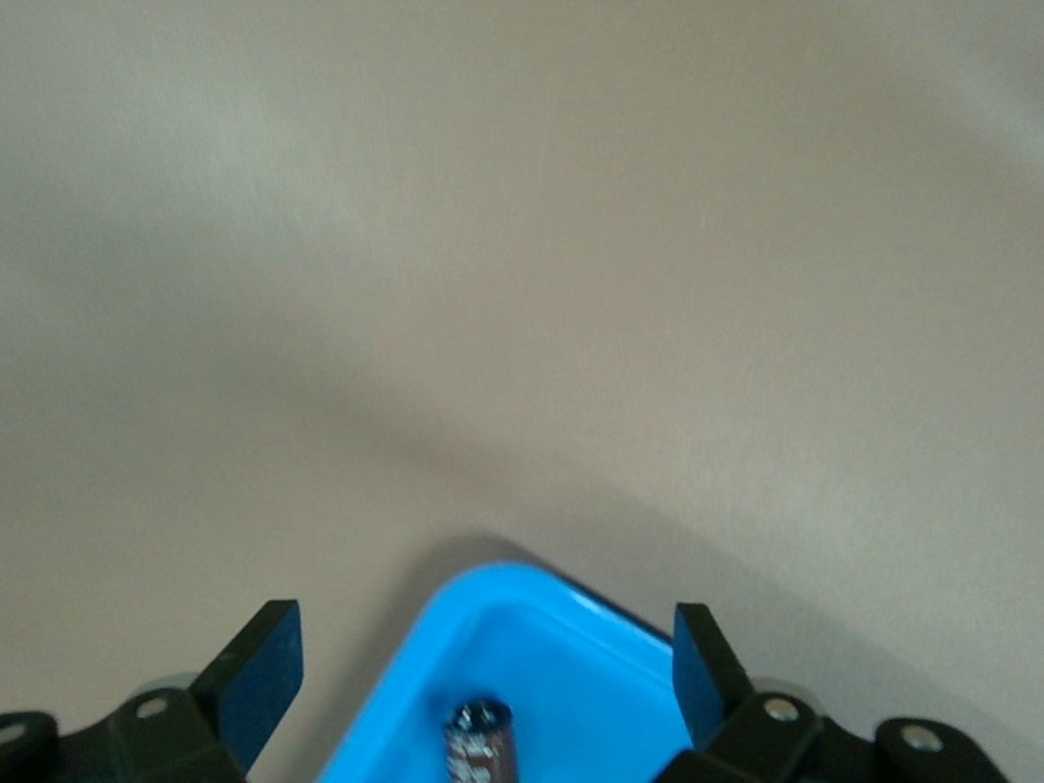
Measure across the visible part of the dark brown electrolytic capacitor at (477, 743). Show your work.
Physical span: about 2.6 cm
Opposite edges: (447, 746), (512, 740)
Span in pixels = sqrt((512 - 447)^2 + (746 - 740)^2) = 65 px
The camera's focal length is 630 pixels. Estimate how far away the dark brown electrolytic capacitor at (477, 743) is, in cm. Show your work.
Depth = focal length * physical span / span in pixels = 630 * 2.6 / 65 = 25.2 cm
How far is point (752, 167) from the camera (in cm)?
27.4
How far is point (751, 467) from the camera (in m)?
0.279
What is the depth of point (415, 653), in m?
0.245
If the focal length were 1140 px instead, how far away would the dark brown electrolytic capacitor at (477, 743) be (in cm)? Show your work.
Depth = focal length * physical span / span in pixels = 1140 * 2.6 / 65 = 45.6 cm
